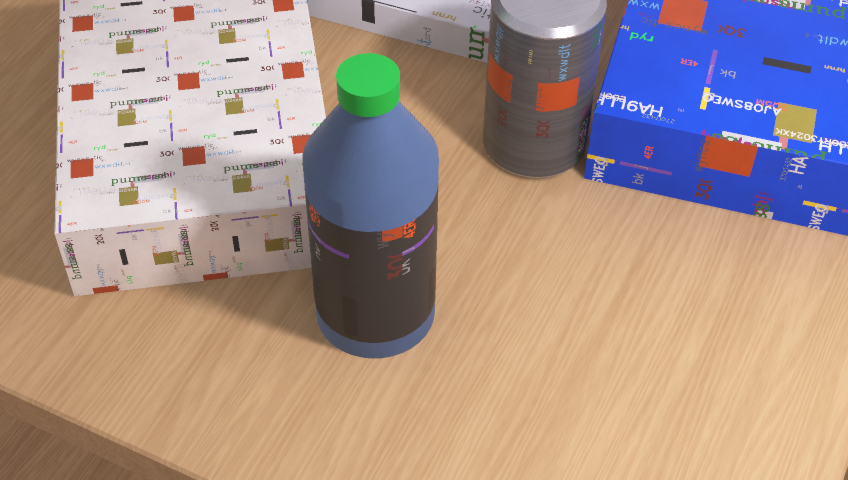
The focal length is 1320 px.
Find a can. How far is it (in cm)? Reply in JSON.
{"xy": [541, 83], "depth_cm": 76.1}
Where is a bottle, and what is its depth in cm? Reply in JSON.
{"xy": [372, 214], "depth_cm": 64.5}
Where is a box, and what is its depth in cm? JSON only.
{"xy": [182, 140], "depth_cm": 76.6}
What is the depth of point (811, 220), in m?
0.797
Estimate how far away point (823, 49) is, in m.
0.819
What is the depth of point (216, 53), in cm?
81.4
